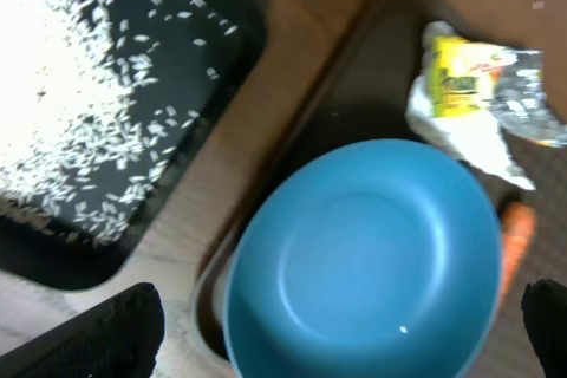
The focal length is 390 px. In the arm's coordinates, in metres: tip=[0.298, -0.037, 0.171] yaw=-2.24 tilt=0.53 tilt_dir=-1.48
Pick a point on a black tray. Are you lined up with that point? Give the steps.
Black tray: at (69, 265)
Going straight down, the gripper lands at: (235, 190)
Error right in the image ≈ -0.095 m
Error up in the image ≈ -0.036 m
Image right, in the arm's axes = (cos(yaw), sin(yaw)) = (cos(-2.24), sin(-2.24)) = (-0.620, -0.784)
Image up, in the arm's axes = (-sin(yaw), cos(yaw)) = (0.784, -0.620)
Move = error right × image right + error up × image up = -0.095 × (-0.620, -0.784) + (-0.036) × (0.784, -0.620) = (0.031, 0.097) m
Goal = tip + move = (0.298, -0.037) + (0.031, 0.097) = (0.329, 0.060) m
Length of the move = √(0.031² + 0.097²) = 0.102 m
Lined up (within 0.02 m)? 0.102 ≥ 0.02, so no
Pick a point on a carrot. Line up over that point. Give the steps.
Carrot: at (517, 217)
Going straight down, the gripper lands at: (235, 190)
Error right in the image ≈ 0.227 m
Error up in the image ≈ -0.029 m
Image right, in the arm's axes = (cos(yaw), sin(yaw)) = (cos(-2.24), sin(-2.24)) = (-0.620, -0.784)
Image up, in the arm's axes = (-sin(yaw), cos(yaw)) = (0.784, -0.620)
Move = error right × image right + error up × image up = 0.227 × (-0.620, -0.784) + (-0.029) × (0.784, -0.620) = (-0.163, -0.160) m
Goal = tip + move = (0.298, -0.037) + (-0.163, -0.160) = (0.135, -0.197) m
Length of the move = √((-0.163)² + (-0.160)²) = 0.228 m
Lined up already (within 0.02 m)? 0.228 ≥ 0.02, so no
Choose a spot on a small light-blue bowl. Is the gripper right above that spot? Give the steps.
Small light-blue bowl: at (365, 278)
Going straight down, the gripper lands at: (235, 190)
Error right in the image ≈ 0.096 m
Error up in the image ≈ -0.072 m
Image right, in the arm's axes = (cos(yaw), sin(yaw)) = (cos(-2.24), sin(-2.24)) = (-0.620, -0.784)
Image up, in the arm's axes = (-sin(yaw), cos(yaw)) = (0.784, -0.620)
Move = error right × image right + error up × image up = 0.096 × (-0.620, -0.784) + (-0.072) × (0.784, -0.620) = (-0.116, -0.031) m
Goal = tip + move = (0.298, -0.037) + (-0.116, -0.031) = (0.182, -0.068) m
Length of the move = √((-0.116)² + (-0.031)²) = 0.120 m
Lined up (within 0.02 m)? 0.120 ≥ 0.02, so no
